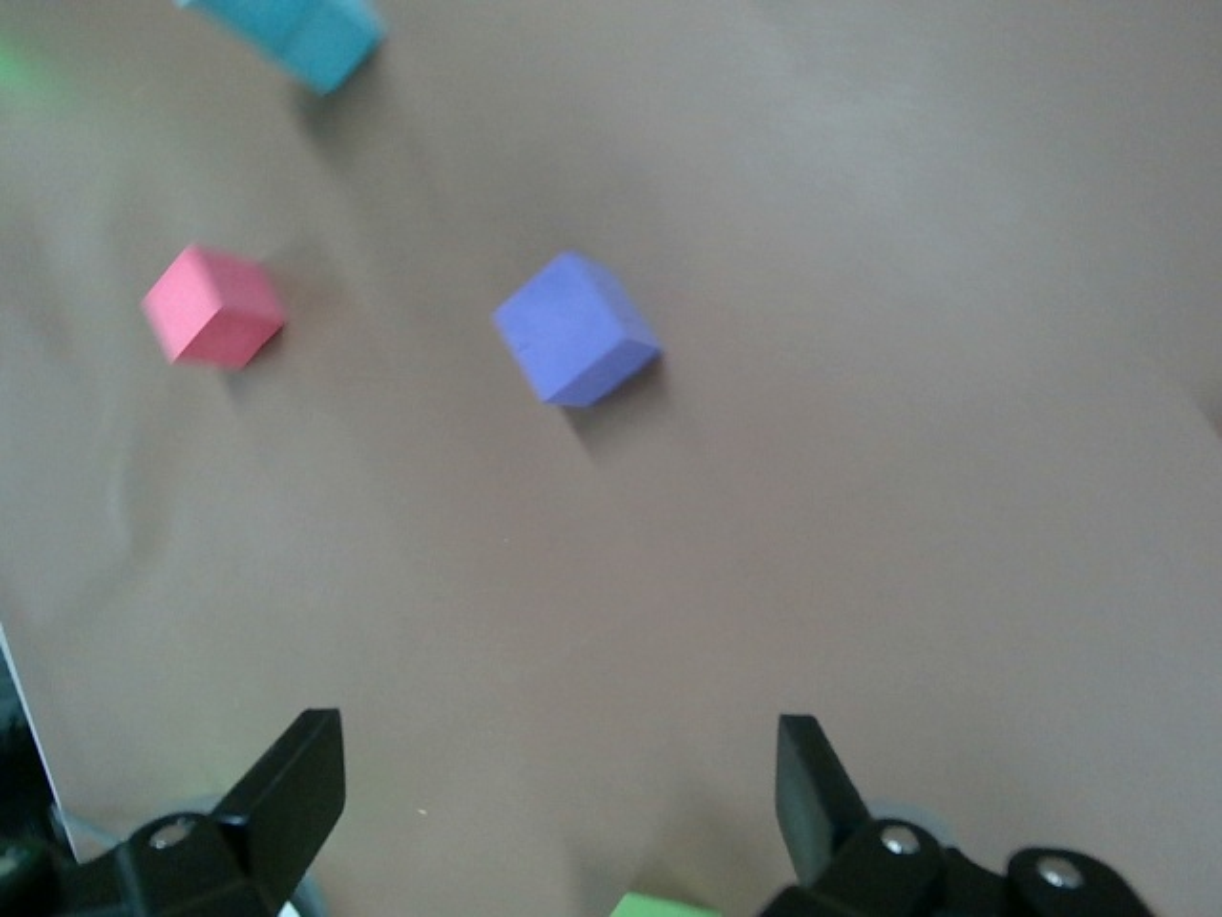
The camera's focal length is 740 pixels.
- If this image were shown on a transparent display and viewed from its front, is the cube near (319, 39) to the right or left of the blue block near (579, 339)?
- left
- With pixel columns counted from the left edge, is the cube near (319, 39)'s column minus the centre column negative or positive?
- negative
